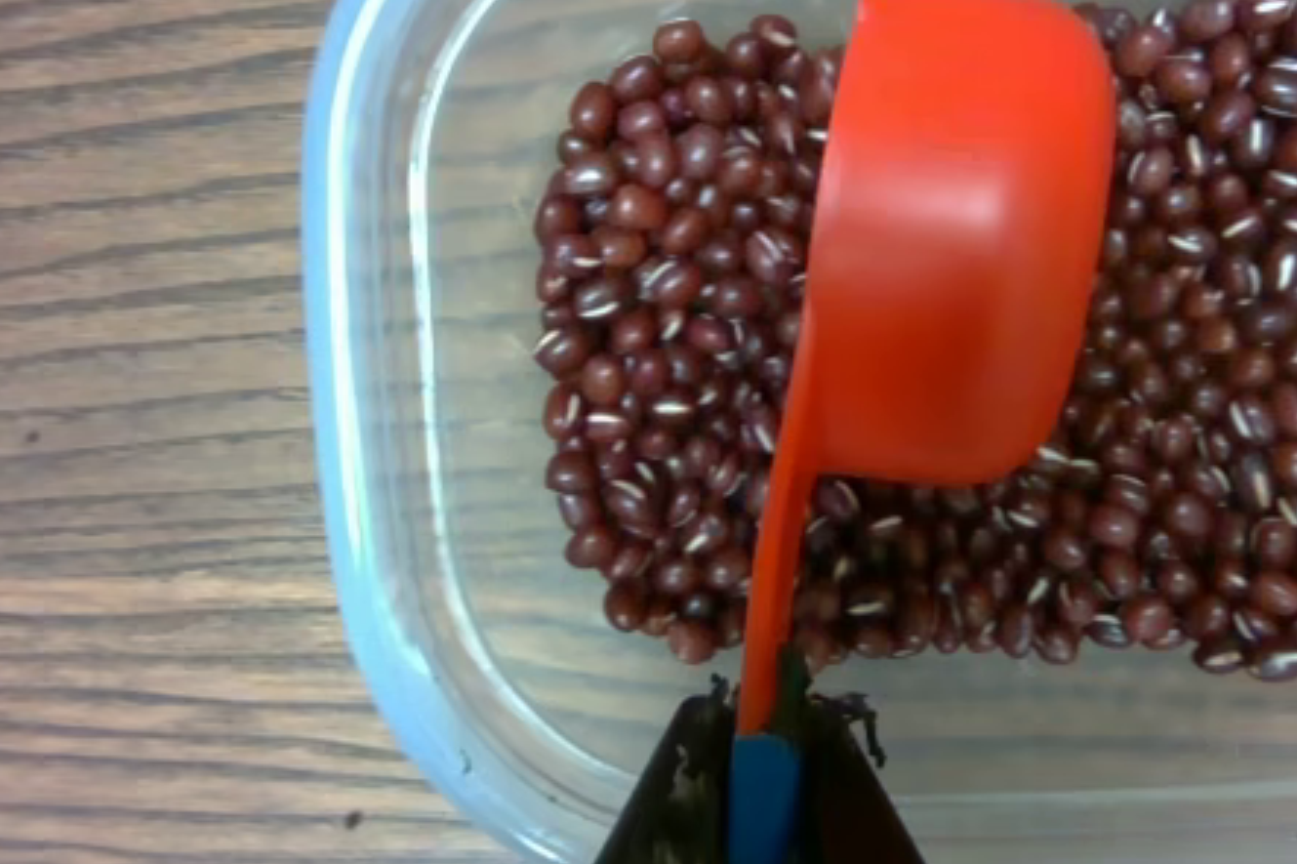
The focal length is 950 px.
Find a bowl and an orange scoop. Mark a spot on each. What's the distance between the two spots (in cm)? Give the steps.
Bowl: at (1128, 789), depth ≈ 16.9 cm
Orange scoop: at (958, 218), depth ≈ 9.7 cm
Gap across the image ≈ 9.8 cm
Depth gap = 16.9 - 9.7 = 7.2 cm
Total distance = √(gap across the image² + depth gap²) = √(9.8² + 7.2²) = 12.2 cm
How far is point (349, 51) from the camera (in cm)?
16.1
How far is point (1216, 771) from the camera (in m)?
0.169
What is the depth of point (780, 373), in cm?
13.1
